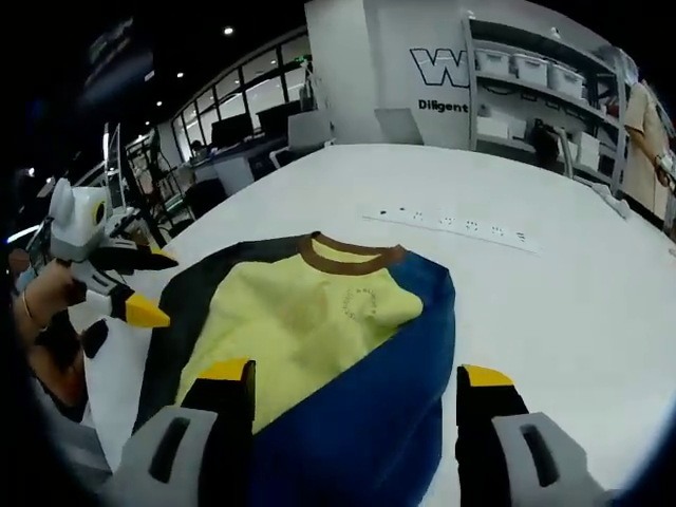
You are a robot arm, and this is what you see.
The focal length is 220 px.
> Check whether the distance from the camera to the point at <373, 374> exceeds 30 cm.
no
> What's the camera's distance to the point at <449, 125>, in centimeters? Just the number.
183.6
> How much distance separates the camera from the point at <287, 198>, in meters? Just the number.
0.475
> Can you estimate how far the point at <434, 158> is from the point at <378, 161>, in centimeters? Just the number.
17.7
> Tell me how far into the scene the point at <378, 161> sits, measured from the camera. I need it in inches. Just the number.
24.3
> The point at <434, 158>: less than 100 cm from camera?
yes
